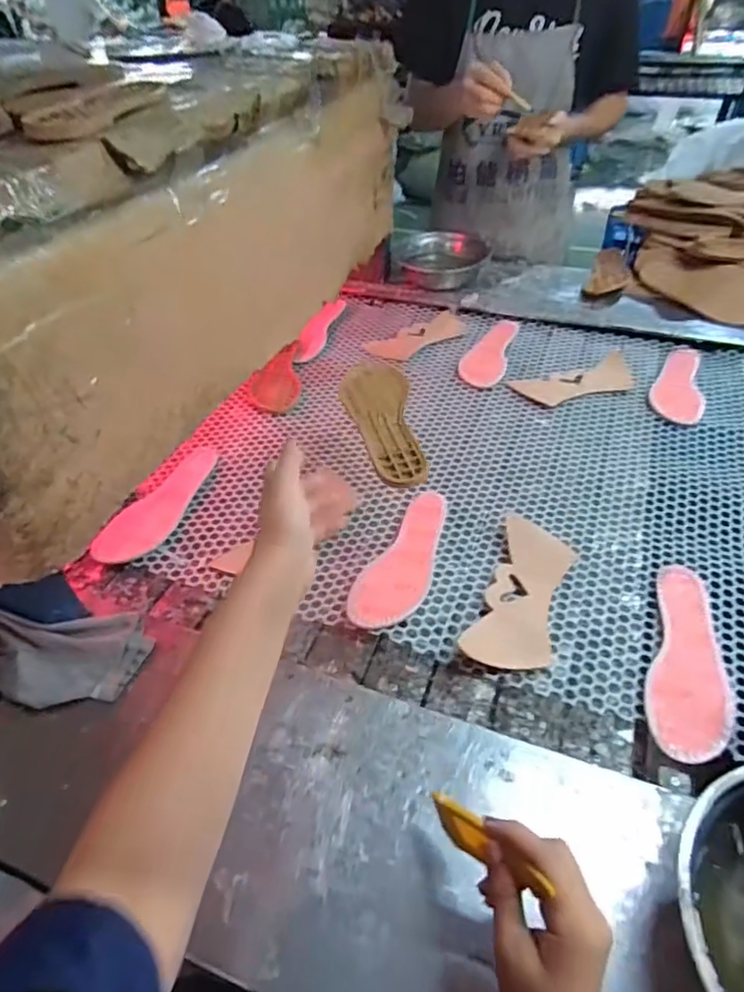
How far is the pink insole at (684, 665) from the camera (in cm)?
60.5
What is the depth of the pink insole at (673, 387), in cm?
97.6
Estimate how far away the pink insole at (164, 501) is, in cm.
79.7
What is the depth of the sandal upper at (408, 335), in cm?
111.3
